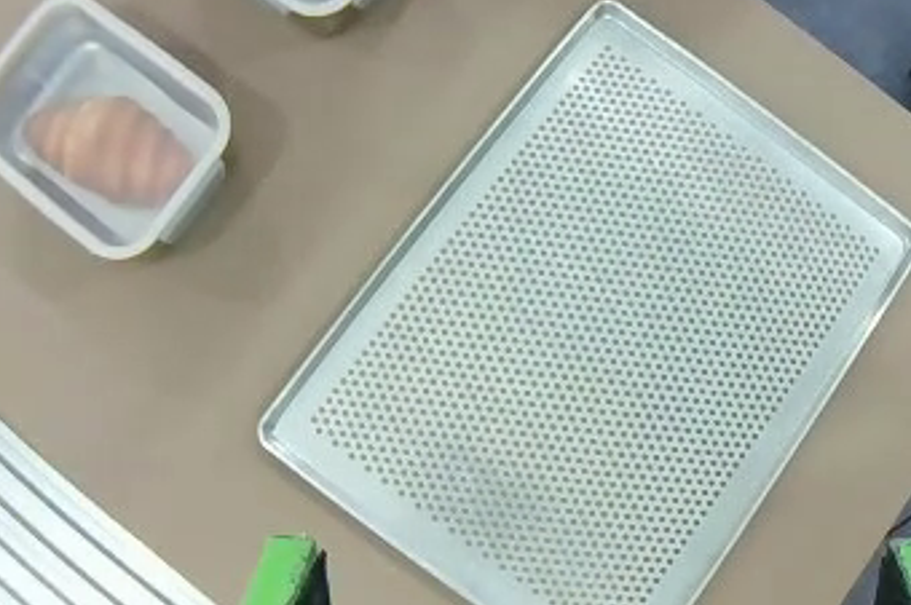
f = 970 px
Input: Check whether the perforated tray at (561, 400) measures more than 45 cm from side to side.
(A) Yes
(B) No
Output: B
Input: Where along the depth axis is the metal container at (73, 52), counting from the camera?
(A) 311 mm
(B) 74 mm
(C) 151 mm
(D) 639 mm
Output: D
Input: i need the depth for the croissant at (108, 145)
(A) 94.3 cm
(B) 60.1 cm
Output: B
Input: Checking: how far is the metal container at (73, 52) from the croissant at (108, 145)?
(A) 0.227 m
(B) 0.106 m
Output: B
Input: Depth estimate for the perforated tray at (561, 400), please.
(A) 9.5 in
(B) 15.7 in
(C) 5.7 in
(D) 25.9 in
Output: D
